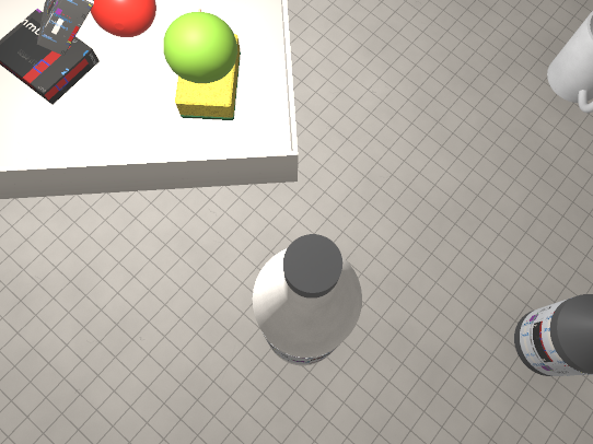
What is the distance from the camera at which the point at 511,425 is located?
0.549 m

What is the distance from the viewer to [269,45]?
2.172 feet

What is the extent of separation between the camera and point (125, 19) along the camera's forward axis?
1.951 feet

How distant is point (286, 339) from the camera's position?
0.376m

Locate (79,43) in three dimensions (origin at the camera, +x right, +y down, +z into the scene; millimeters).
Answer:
(-238, -197, 630)

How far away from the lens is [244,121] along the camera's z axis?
63.4cm

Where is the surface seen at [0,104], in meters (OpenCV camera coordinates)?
(-0.323, -0.130, 0.638)

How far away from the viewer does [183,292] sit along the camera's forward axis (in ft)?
1.917

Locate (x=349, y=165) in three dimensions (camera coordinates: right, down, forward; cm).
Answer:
(5.9, -6.3, 62.3)

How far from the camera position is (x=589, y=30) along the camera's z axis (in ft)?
1.836

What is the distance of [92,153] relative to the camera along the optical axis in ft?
2.042

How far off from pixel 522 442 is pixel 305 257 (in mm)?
387

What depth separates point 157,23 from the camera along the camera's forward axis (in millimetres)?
669
